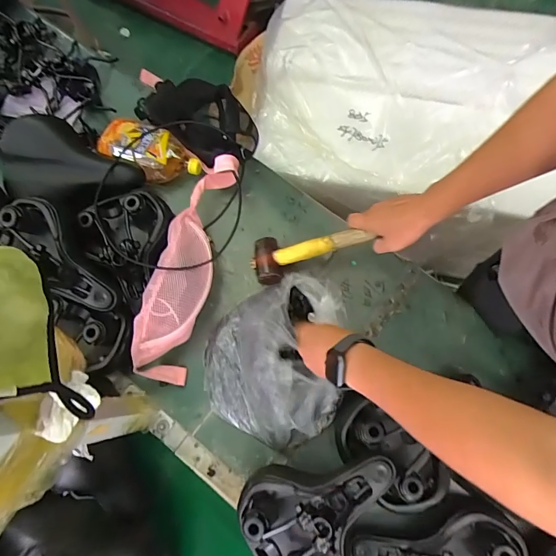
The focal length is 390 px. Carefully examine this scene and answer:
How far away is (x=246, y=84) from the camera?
1441 millimetres

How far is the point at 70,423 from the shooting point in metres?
0.376

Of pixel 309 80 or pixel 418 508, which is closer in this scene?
pixel 418 508

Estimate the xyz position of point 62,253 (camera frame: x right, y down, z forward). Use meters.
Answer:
(-0.361, -0.041, 0.655)

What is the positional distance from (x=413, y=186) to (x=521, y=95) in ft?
1.078

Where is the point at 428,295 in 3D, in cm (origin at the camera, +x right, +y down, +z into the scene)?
(27.8, 3.3, 72.3)

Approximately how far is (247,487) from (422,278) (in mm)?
470

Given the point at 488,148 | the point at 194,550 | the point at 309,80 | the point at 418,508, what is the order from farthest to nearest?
the point at 309,80
the point at 194,550
the point at 418,508
the point at 488,148

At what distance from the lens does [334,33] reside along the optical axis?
39.48 inches

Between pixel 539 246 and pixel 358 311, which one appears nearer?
pixel 539 246

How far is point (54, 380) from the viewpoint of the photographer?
35.0 centimetres

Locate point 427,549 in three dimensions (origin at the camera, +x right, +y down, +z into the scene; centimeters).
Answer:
(21.8, 39.7, 57.1)

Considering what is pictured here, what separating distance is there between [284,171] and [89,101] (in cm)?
48.0

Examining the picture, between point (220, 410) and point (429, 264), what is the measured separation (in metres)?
0.955

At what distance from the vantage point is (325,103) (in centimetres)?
100.2

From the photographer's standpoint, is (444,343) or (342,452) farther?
(444,343)

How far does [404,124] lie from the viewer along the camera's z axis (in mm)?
970

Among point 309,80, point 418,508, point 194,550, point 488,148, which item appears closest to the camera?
point 488,148

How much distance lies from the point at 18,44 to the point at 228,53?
3.519 ft

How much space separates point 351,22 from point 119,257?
85.3cm

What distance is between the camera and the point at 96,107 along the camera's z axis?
858mm

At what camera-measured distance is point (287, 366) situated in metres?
0.616

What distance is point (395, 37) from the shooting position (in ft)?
3.277
